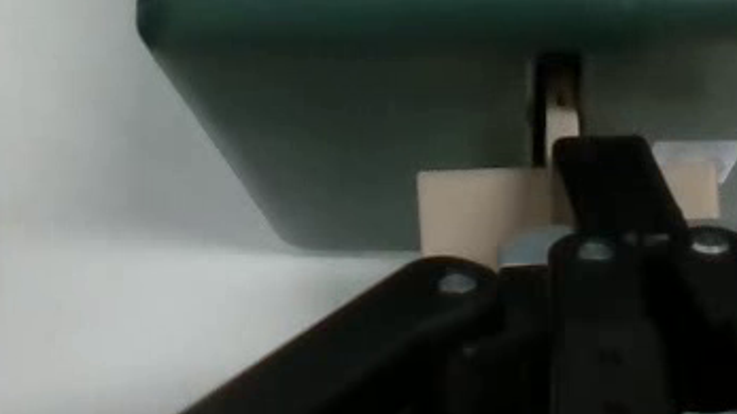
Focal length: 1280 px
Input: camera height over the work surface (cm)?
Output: 32.1
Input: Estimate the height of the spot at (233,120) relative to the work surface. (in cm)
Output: 11.8
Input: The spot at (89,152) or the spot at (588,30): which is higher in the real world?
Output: spot at (588,30)
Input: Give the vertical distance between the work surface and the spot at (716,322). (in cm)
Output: 18.6
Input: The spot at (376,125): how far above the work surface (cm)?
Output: 11.3
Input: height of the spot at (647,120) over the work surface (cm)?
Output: 11.3
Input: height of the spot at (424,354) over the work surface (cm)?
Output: 18.6
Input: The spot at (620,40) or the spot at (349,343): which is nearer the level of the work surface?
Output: spot at (620,40)
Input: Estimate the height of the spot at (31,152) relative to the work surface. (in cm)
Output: 0.0
